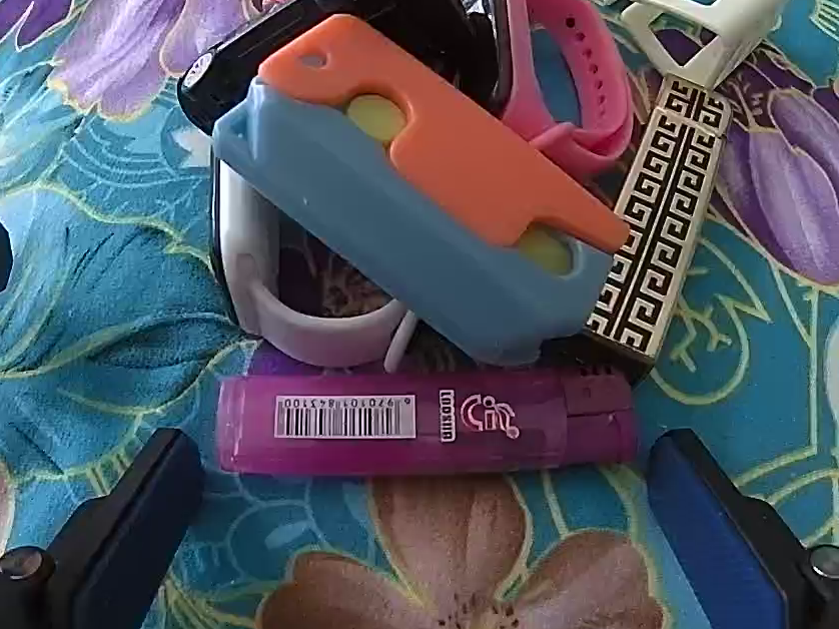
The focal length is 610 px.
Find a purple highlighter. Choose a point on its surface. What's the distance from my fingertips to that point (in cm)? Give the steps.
Where the fingertips would meet: pixel (424, 438), depth ≈ 12.9 cm
Purple highlighter: pixel (408, 423), depth ≈ 10.9 cm
Forward = object depth - fingertip depth = 10.9 - 12.9 = -2.0 cm
Right of the fingertips ≈ -0.3 cm
Down from the fingertips ≈ -0.9 cm
Distance = √(forward² + right² + down²) = √((-2.0)² + (-0.3)² + (-0.9)²) = 2.2 cm
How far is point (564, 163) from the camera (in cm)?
12.3
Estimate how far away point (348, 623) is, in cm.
10.0
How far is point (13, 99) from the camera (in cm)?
17.4
